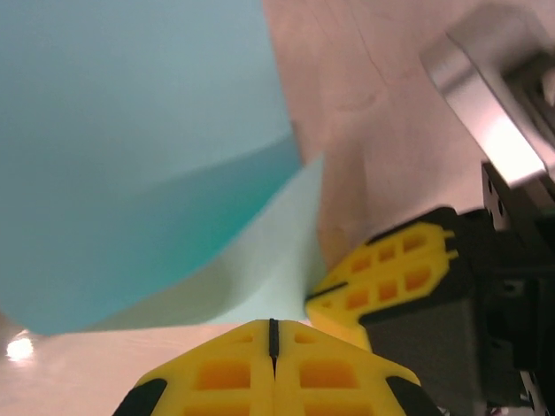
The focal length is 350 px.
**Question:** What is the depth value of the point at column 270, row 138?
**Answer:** ~0.119 metres

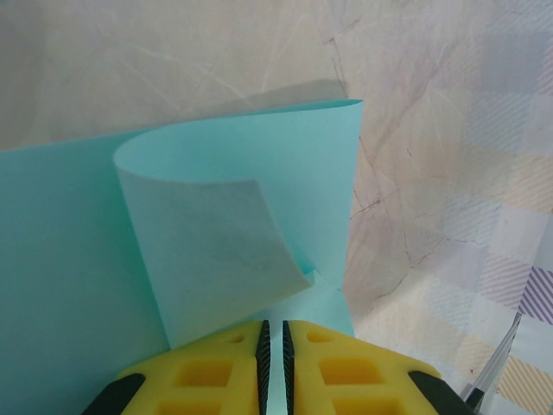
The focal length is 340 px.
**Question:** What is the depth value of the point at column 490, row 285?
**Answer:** ~0.306 metres

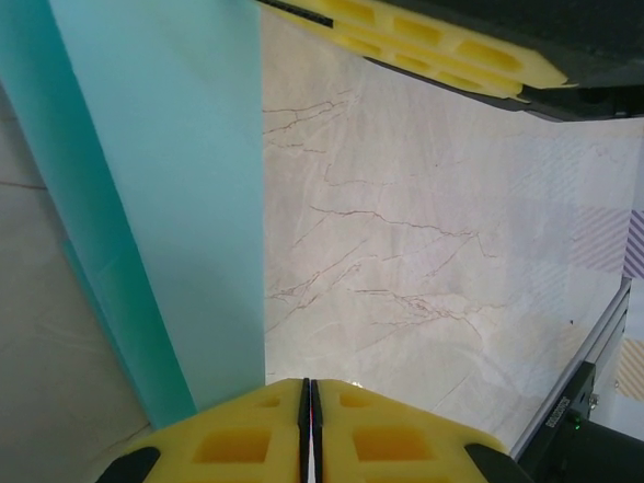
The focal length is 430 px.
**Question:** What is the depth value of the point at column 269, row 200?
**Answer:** ~0.100 metres

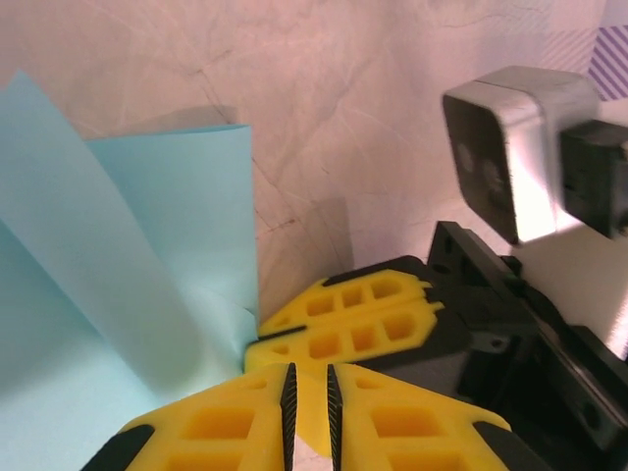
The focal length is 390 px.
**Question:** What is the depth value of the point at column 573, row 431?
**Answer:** ~0.107 metres

